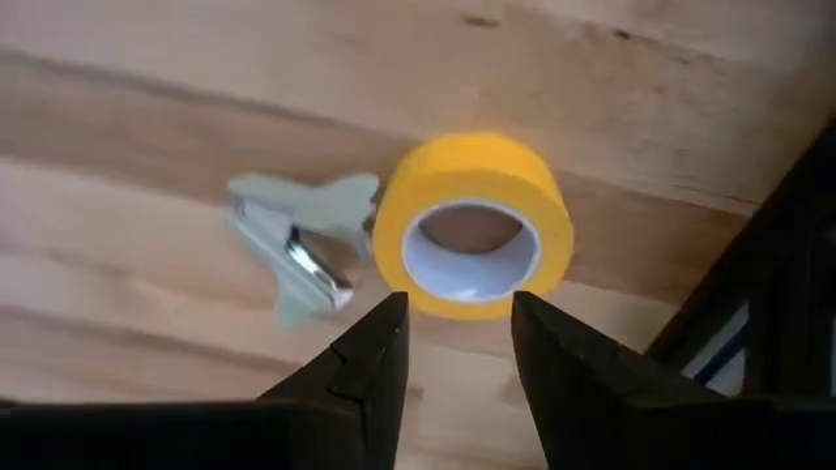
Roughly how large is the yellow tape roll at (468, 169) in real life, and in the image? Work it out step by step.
Physical span ≈ 6.0 cm
Edge pixels: (375, 226), (571, 226)
Span in pixels = 571 - 375 = 196 px
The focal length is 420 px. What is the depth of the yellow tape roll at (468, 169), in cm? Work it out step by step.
Distance from the camera = focal length · physical span / span in pixels = 420 · 6.0 / 196 = 12.9 cm
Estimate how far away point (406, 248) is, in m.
0.141
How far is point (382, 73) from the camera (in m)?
0.130
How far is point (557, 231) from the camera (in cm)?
12.8
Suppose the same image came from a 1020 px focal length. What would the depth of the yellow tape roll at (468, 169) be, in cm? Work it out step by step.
Distance from the camera = focal length · physical span / span in pixels = 1020 · 6.0 / 196 = 31.2 cm
